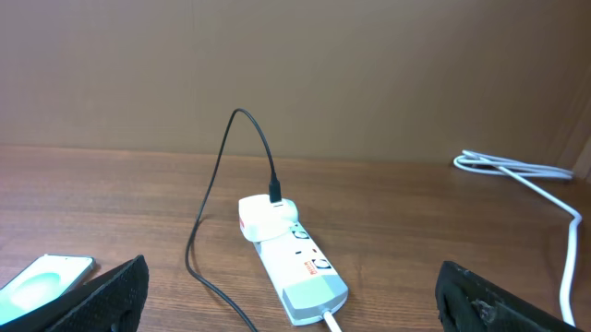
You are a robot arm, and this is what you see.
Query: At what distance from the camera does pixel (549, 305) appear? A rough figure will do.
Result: 32 cm
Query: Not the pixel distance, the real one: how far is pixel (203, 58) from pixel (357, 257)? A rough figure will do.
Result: 46 cm
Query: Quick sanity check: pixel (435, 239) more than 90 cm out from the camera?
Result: No
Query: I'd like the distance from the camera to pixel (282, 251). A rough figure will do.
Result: 34 cm
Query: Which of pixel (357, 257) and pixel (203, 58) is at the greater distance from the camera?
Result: Pixel (203, 58)
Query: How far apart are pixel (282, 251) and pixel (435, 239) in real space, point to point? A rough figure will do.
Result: 22 cm
